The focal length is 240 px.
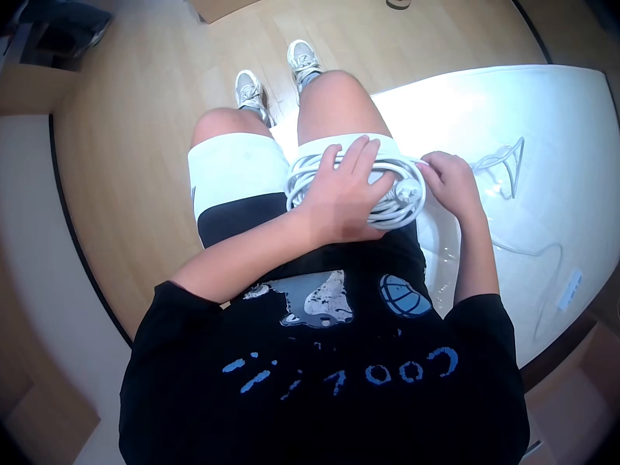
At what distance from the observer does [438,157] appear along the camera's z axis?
310 mm

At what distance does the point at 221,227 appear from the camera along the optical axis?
1.352ft

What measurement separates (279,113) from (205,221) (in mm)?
672

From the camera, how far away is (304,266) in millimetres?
355

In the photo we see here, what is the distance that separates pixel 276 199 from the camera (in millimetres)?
404

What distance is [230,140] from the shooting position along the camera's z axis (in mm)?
350

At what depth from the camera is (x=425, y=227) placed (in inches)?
19.32

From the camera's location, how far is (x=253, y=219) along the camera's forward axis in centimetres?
41.7

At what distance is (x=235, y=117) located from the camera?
0.364m

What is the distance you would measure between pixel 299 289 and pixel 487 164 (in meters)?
0.391

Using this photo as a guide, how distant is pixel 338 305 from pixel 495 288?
10.70 inches

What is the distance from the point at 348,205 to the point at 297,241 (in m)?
0.079

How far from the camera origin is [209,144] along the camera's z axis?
1.141ft

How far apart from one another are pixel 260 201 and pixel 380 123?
243mm

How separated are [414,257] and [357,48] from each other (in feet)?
3.034

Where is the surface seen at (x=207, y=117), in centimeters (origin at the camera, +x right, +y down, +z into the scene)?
(-18.3, -20.3, 35.9)

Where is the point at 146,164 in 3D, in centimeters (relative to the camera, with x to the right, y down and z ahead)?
(-80.9, -33.4, 94.3)

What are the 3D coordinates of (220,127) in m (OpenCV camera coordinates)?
(-0.150, -0.175, 0.351)
